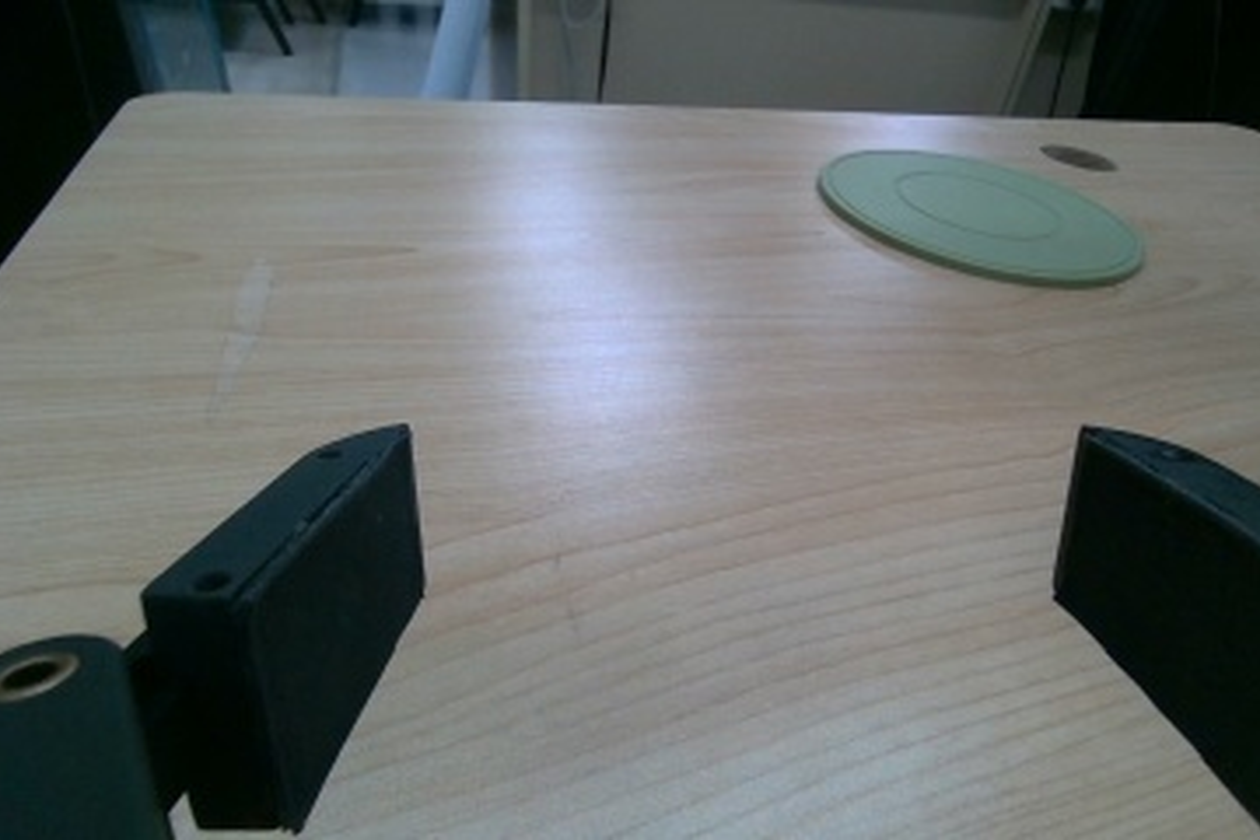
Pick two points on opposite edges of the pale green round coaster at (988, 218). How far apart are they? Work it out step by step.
True size ~ 15.5 cm
Opposite edges: (824, 174), (1142, 261)
Size in pixels = sqrt((1142 - 824)**2 + (261 - 174)**2) = 330 px
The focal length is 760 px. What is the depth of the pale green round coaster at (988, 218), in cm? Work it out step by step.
Distance from the camera = focal length * true size / size in pixels = 760 * 15.5 / 330 = 35.7 cm
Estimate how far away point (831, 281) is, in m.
0.30
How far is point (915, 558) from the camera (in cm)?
18.9
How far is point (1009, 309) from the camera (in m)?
0.30
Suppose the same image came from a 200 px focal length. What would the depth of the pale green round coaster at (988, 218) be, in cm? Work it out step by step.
Distance from the camera = focal length * true size / size in pixels = 200 * 15.5 / 330 = 9.4 cm
